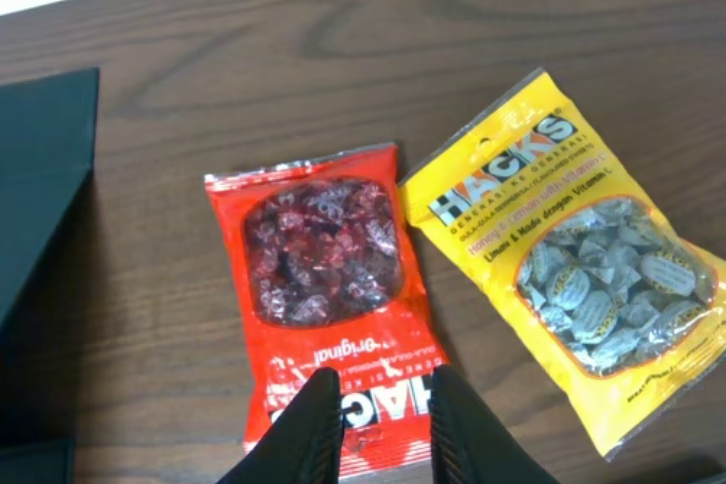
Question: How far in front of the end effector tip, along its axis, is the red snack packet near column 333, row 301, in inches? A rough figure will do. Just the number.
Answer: 5

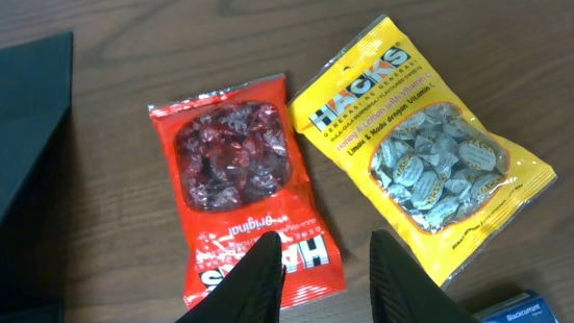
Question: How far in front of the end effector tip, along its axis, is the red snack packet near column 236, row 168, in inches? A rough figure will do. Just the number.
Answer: 6

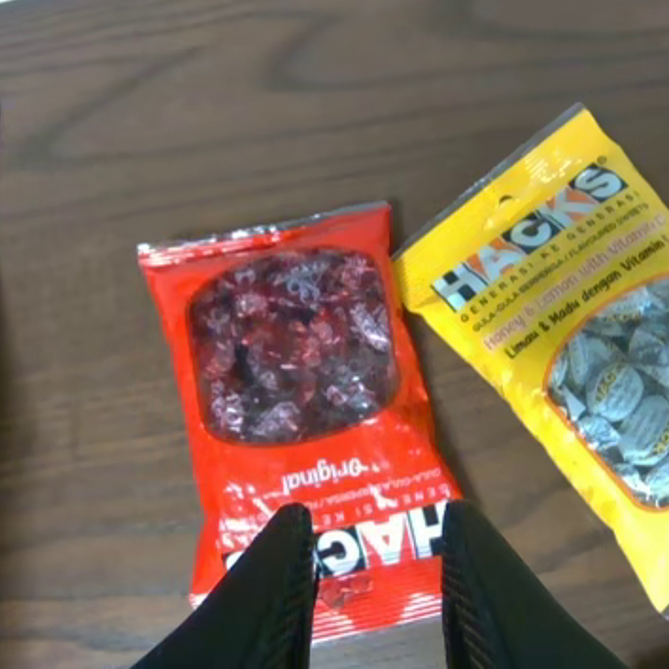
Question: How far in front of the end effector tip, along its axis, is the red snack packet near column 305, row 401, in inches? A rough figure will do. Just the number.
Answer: 5

